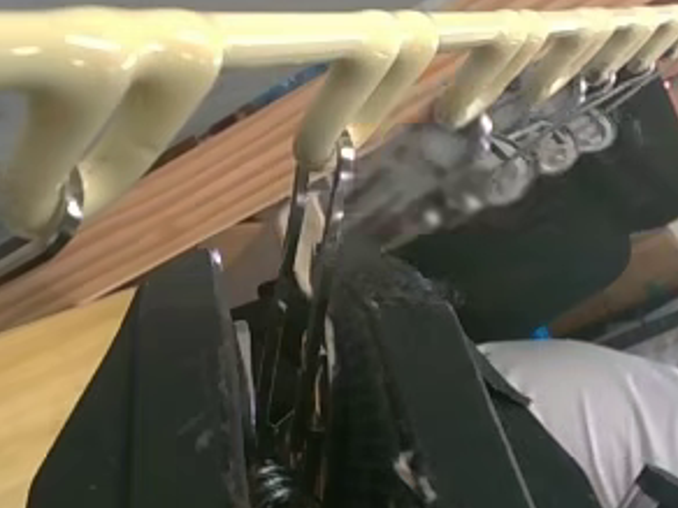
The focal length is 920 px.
Quick one: depth of the point at (172, 376)? Tell me briefly.
Approximately 7.1 centimeters.
How far is the point at (161, 462) to the point at (33, 86)? Tell me briefly.
Roughly 2.8 centimeters.
depth of the point at (426, 302)
Tell me briefly.
Approximately 8.0 centimeters.
How far into the scene is the point at (33, 86), counting from the camera? Answer in a sentence.
Its depth is about 6.3 centimeters.
what depth is the point at (161, 462) at
Answer in a sentence.
The point at (161, 462) sits about 6.4 centimeters away.
how far away is the point at (54, 499) from the point at (172, 376)
Tell me briefly.
Straight line: 1.3 centimeters.
